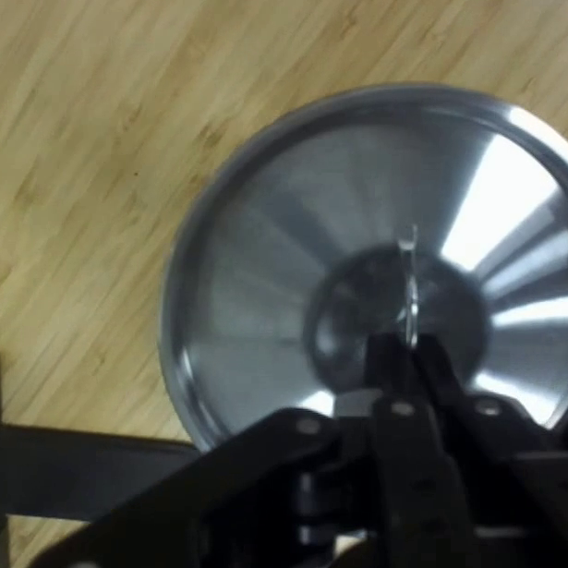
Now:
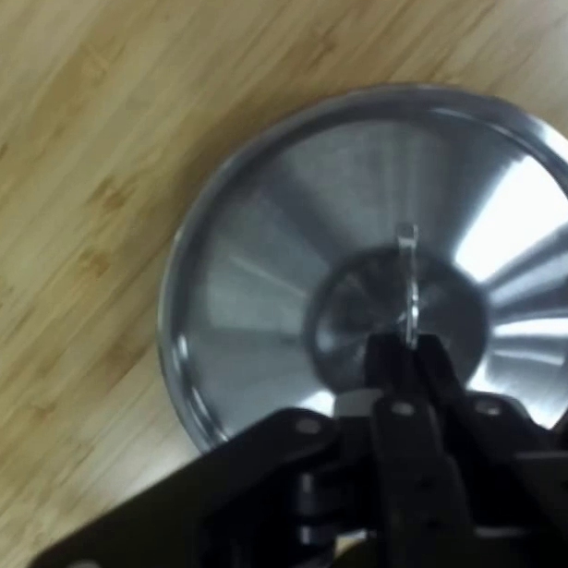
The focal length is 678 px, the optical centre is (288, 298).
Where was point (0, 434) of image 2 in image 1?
[140, 311]
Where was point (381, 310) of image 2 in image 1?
moved
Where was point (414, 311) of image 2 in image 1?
moved
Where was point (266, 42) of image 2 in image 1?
[309, 23]
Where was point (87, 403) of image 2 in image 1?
hidden
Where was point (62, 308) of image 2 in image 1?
[180, 218]
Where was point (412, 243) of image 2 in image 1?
moved
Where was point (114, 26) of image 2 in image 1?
[208, 21]
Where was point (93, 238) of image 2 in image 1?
[199, 167]
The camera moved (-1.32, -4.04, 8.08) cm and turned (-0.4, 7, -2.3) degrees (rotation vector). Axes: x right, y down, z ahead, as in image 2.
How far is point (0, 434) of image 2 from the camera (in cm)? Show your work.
Same point in image 1: (140, 311)
Lens distortion: small
Without the rotation = (140, 311) rotated by (0.4, -7, 2.3) degrees = (50, 299)
Disparity in y = 299 − 434 = -135 px
Pixels from centre = 299 − 298 = 1 px
Depth = (focal length × move down − pixels from centre × move ahead) ÷ disparity = (678 × (-4.04) − 1 × 8.08) ÷ (-135) = (-2739.12 − 8.08) ÷ (-135) = -2747.2 ÷ (-135) = 20.3 cm
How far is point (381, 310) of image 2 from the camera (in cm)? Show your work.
Same point in image 1: it moved, so can't triangulate
Depth by eye ≈ 17.5 cm
